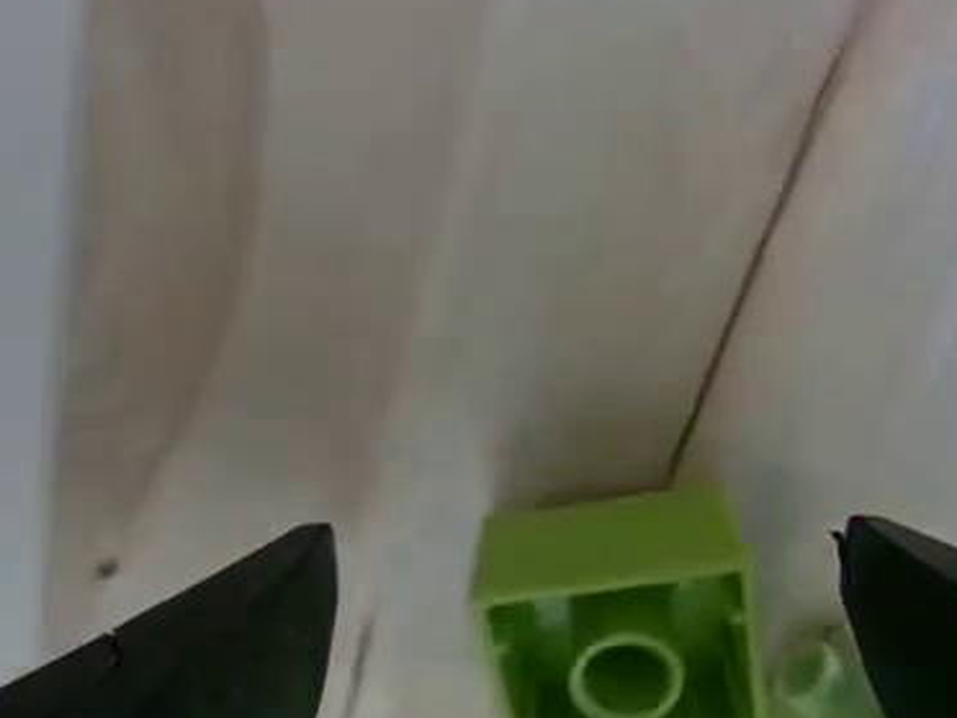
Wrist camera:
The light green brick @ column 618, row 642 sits 14 mm from the gripper's fingertips.
